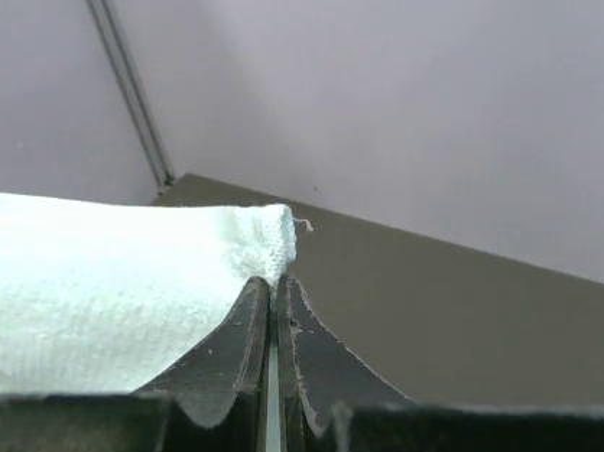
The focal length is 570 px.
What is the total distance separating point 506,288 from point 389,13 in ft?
1.246

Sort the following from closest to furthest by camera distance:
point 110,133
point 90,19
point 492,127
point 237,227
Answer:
point 237,227
point 492,127
point 90,19
point 110,133

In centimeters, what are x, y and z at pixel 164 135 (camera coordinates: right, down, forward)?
(-25.6, -16.9, 103.9)

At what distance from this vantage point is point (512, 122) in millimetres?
658

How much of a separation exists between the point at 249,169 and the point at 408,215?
0.291 metres

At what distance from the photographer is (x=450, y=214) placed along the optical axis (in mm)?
798

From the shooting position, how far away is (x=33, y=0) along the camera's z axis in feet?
2.631

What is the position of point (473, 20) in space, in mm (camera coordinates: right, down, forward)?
(184, -221, 606)

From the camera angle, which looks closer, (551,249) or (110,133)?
(551,249)

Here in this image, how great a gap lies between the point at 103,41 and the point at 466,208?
2.069 feet

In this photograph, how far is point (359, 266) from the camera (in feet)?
2.676

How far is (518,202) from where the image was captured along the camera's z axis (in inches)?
28.64

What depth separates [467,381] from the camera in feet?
2.144

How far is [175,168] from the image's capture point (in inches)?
42.83

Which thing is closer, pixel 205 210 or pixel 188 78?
pixel 205 210

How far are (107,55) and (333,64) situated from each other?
418mm

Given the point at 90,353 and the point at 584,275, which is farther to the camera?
the point at 584,275

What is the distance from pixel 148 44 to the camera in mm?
902

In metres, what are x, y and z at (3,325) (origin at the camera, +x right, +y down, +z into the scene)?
(-0.099, 0.033, 0.184)

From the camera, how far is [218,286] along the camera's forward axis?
0.505 feet

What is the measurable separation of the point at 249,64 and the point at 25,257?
671 millimetres

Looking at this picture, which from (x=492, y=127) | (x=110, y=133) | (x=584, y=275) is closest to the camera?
(x=492, y=127)

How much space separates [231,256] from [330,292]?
0.640 m
